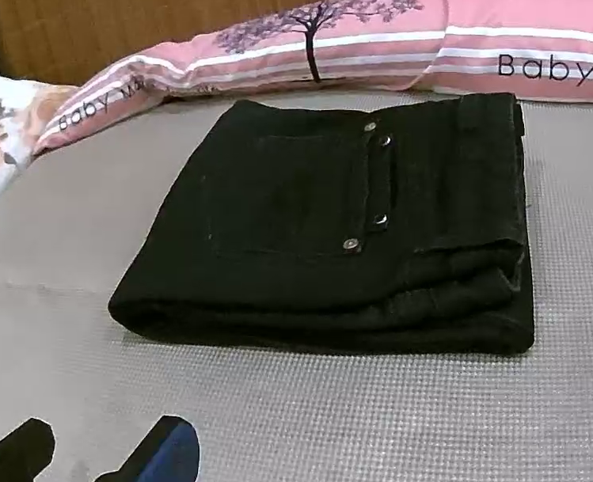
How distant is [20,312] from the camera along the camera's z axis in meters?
0.373

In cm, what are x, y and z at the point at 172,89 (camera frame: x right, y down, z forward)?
(-15.9, -18.6, 57.5)

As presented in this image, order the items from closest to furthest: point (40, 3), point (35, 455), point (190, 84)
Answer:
point (35, 455), point (190, 84), point (40, 3)

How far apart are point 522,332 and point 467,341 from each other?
0.030 metres

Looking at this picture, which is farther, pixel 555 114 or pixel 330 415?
pixel 555 114

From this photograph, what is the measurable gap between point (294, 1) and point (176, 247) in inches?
19.43

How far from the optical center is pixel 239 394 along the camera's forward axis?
0.861 feet

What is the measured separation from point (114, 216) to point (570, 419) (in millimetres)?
407

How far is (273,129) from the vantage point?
0.382 metres

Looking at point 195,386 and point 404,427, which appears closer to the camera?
point 404,427

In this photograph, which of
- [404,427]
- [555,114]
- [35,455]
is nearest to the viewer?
[35,455]

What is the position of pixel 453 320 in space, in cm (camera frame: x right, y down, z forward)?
(8.0, 4.1, 24.1)

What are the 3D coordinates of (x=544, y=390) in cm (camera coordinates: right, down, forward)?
(12.3, 7.5, 21.4)

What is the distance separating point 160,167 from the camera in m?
0.491

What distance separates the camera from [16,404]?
297mm

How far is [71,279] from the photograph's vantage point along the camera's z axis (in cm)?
38.7

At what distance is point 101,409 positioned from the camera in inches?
10.90

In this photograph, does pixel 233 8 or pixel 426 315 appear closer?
pixel 426 315

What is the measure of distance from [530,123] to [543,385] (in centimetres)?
27.7

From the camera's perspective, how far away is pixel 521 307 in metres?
0.235

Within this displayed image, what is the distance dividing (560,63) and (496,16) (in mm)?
78

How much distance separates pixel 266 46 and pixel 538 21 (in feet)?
0.931

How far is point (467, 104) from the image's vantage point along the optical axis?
30.7cm
